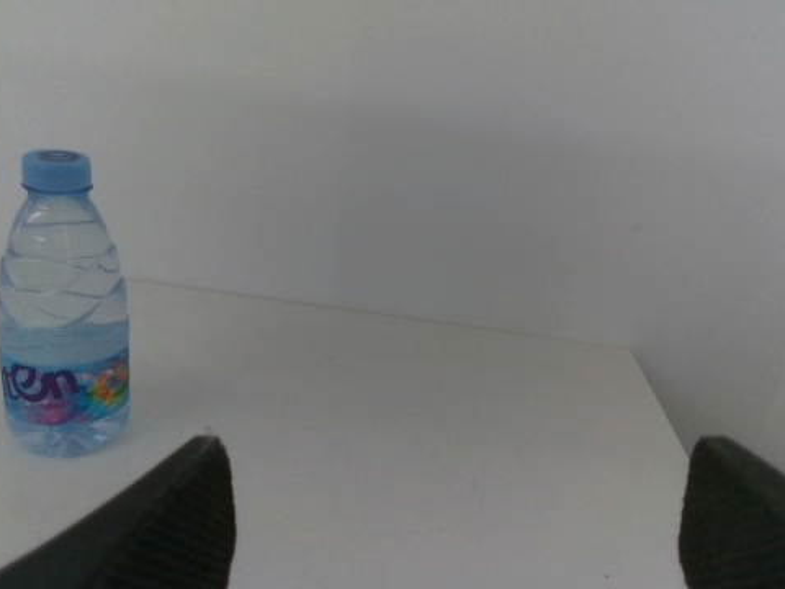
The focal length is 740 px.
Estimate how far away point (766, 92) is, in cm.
58.4
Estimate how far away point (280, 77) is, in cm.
58.4
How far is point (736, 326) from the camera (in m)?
0.66
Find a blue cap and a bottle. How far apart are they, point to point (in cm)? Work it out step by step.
Blue cap: at (54, 169), depth ~ 36.7 cm
Bottle: at (62, 319), depth ~ 38.3 cm
Gap across the image ~ 7.5 cm
Depth gap = 38.3 - 36.7 = 1.6 cm
Total distance = sqrt(gap across the image**2 + depth gap**2) = sqrt(7.5**2 + 1.6**2) = 7.7 cm
